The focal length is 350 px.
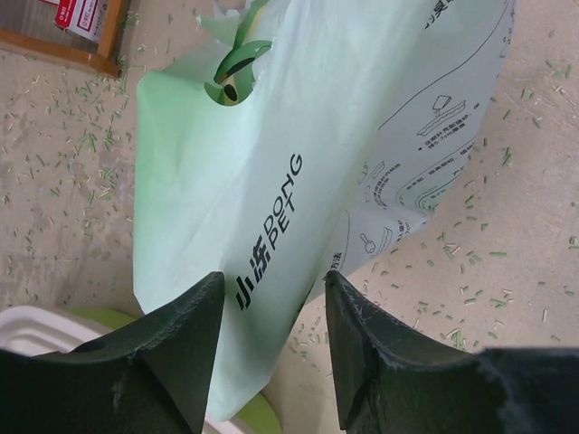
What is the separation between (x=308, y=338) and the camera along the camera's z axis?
29.1cm

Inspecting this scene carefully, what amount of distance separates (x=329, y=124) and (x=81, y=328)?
236 millimetres

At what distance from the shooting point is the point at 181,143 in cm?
14.8

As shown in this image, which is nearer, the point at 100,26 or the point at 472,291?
the point at 472,291

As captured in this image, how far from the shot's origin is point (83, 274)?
14.00 inches

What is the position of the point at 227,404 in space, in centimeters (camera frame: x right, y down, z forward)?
(-2.9, 7.9, 15.0)

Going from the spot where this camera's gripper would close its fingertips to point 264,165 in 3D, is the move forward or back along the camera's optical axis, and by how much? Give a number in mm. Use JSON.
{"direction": "back", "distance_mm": 23}

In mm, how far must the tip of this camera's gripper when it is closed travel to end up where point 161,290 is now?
56

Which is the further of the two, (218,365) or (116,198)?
(116,198)

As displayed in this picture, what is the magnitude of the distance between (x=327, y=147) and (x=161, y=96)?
0.267 feet

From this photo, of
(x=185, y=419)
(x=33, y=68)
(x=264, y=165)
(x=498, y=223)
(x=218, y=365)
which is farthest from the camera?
(x=33, y=68)

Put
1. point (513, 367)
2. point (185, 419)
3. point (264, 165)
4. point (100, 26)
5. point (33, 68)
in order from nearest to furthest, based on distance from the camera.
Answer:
1. point (513, 367)
2. point (185, 419)
3. point (264, 165)
4. point (100, 26)
5. point (33, 68)

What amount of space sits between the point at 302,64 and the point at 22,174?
39.3cm

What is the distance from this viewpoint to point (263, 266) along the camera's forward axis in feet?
0.43

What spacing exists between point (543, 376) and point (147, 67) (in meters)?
0.36

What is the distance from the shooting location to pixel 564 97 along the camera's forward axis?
23.2 centimetres

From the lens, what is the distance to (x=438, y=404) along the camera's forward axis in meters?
0.05

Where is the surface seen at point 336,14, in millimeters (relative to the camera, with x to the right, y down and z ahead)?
(12, -59, 100)

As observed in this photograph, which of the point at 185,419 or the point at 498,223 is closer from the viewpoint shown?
the point at 185,419

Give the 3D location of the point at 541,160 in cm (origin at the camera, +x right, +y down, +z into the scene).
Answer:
(16.9, -4.1, 23.8)

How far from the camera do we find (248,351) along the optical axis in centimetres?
13.9

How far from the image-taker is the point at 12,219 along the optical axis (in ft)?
1.24

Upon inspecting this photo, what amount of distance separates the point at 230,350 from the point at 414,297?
0.17 metres

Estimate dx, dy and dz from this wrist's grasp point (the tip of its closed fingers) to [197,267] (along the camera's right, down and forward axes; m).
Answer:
(-0.033, -0.005, 0.003)

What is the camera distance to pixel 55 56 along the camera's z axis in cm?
29.9

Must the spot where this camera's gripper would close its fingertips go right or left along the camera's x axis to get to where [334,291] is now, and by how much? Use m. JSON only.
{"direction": "right", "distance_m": 0.022}

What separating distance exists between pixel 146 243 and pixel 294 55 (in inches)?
4.19
